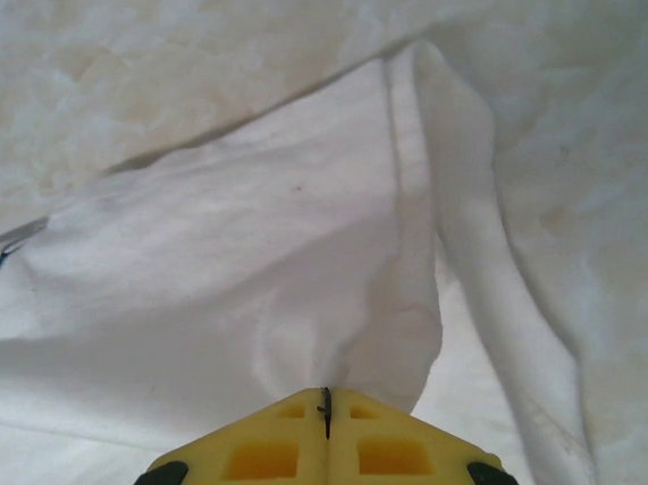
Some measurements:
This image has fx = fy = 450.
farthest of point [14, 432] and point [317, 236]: point [14, 432]
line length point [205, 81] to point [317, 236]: 12.7cm
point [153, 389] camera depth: 21.7cm
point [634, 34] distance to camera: 19.0cm
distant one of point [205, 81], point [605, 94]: point [205, 81]
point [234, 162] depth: 24.4cm
